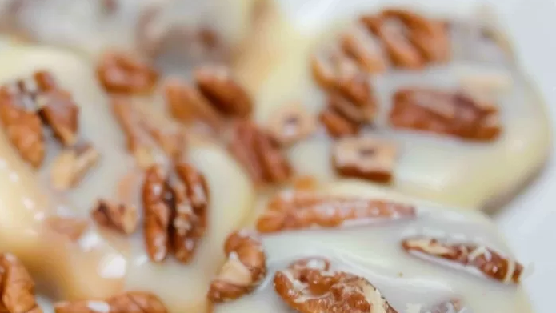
Prompt: Next: overall length of the pecan half at pixel 326,210. Roughly is fine.
Response: 3 centimeters

